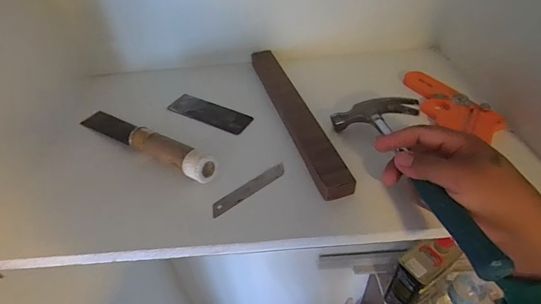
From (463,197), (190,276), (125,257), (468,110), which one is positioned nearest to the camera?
(463,197)

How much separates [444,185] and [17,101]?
0.508 m

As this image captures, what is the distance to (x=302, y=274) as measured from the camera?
123.2cm

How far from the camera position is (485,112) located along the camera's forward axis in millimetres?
422

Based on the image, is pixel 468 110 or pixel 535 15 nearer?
pixel 535 15

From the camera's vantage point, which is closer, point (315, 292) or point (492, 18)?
point (492, 18)

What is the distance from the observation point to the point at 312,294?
1.313m

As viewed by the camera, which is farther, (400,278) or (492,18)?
(400,278)

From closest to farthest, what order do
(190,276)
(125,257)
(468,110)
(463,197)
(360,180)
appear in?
(463,197)
(125,257)
(360,180)
(468,110)
(190,276)

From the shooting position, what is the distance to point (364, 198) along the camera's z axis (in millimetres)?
389

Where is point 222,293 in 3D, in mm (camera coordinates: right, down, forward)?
(-190, 554, 1330)

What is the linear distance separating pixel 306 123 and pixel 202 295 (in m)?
1.118

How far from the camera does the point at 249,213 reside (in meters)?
0.477

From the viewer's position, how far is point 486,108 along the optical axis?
0.435 metres

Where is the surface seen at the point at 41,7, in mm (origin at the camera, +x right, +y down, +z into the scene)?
(-311, -197, 436)

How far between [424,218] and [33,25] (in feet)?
1.756

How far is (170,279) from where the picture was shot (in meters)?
1.231

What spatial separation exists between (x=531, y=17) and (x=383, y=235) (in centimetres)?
28.7

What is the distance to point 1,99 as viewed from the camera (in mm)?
409

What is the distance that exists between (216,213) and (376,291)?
3.189 feet

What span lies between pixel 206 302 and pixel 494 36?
4.316 feet

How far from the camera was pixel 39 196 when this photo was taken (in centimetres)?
43.6

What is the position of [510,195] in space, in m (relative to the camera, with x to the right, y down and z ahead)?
(0.187, 0.034, 0.267)
